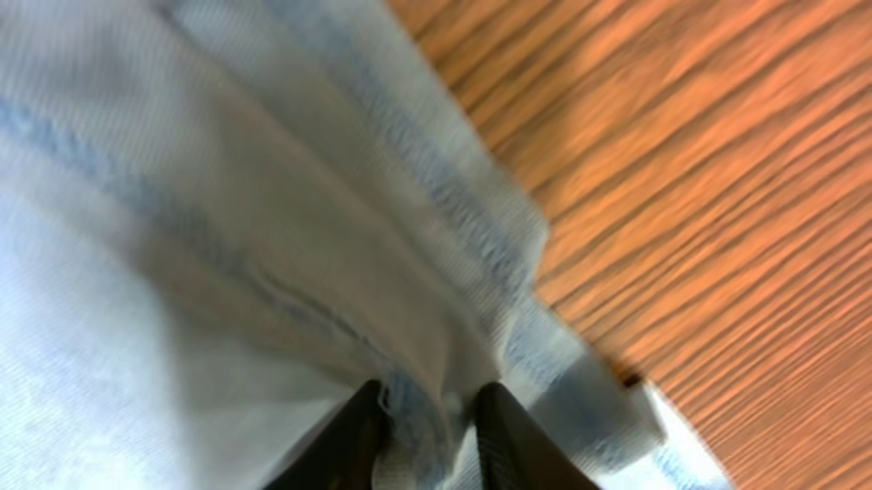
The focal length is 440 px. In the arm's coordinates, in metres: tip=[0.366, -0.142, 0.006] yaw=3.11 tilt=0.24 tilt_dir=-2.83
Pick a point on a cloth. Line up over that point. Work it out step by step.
Cloth: pixel (274, 236)
Where the gripper would land: (427, 393)
Gap right in the picture ≈ -0.030 m
Gap up in the picture ≈ 0.036 m
Picture right, in the arm's axes = (cos(yaw), sin(yaw)) = (cos(3.11), sin(3.11)) = (-1.000, 0.032)
Picture up, in the arm's axes = (-sin(yaw), cos(yaw)) = (-0.032, -1.000)
Move = gap right × picture right + gap up × picture up = -0.030 × (-1.000, 0.032) + 0.036 × (-0.032, -1.000) = (0.029, -0.037) m
Goal = tip + move = (0.366, -0.142) + (0.029, -0.037) = (0.395, -0.179) m
Distance to move = √(0.029² + (-0.037)²) = 0.047 m
Lined up before moving (within 0.02 m)? 0.047 ≥ 0.02, so no
